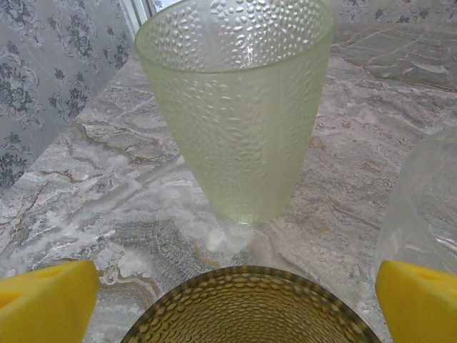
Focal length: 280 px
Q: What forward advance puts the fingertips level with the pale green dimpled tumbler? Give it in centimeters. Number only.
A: 2.6
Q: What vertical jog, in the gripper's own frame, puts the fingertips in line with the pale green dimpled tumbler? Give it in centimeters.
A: 5.3 up
